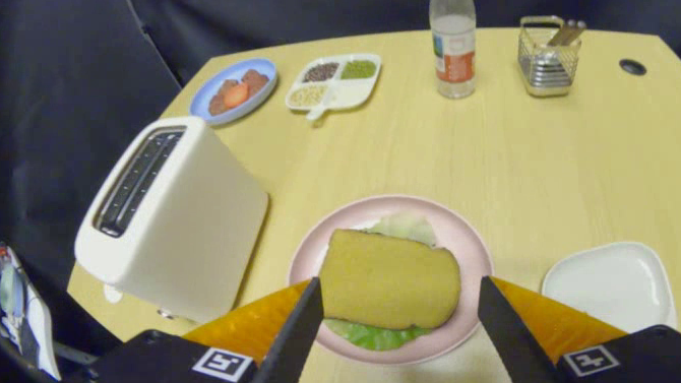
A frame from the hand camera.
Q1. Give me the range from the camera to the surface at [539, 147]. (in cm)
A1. 35.9 cm

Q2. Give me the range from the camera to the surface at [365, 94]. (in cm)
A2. 49.7 cm

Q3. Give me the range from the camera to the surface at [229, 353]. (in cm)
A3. 8.5 cm

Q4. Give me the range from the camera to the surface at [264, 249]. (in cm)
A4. 39.1 cm

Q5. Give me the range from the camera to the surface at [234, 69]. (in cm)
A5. 66.9 cm

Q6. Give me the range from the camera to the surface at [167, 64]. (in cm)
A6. 94.3 cm

